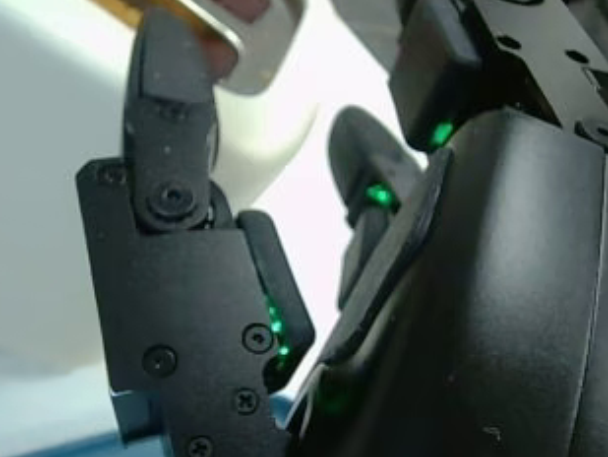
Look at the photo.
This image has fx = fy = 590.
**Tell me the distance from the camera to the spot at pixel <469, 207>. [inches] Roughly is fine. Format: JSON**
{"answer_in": 3}

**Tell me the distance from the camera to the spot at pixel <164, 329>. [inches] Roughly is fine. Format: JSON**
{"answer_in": 3}

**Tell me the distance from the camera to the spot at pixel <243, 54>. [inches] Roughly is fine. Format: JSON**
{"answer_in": 7}

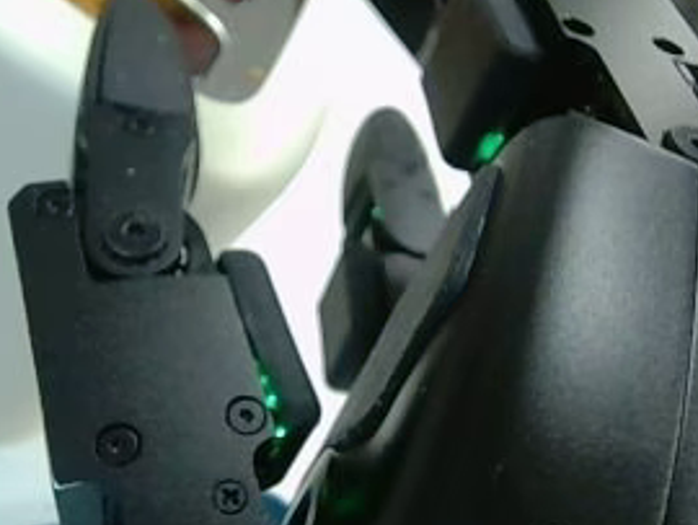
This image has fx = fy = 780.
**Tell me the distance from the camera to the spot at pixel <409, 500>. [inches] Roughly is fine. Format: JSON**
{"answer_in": 2}

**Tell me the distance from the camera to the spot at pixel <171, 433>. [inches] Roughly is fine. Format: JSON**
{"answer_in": 3}

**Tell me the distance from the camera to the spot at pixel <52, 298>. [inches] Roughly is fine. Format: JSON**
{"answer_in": 3}

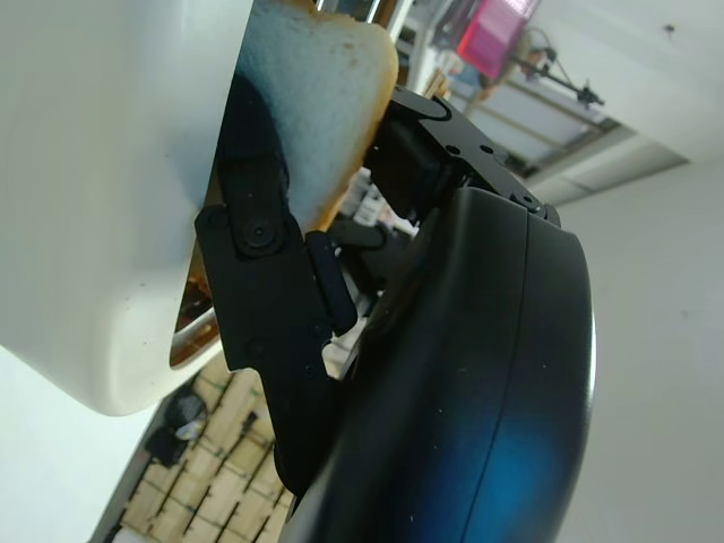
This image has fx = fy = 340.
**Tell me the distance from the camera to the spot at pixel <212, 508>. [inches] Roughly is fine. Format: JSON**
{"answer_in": 105}

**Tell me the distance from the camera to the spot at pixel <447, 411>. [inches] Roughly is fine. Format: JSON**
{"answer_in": 2}

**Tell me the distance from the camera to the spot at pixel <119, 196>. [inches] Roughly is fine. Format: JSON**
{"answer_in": 3}

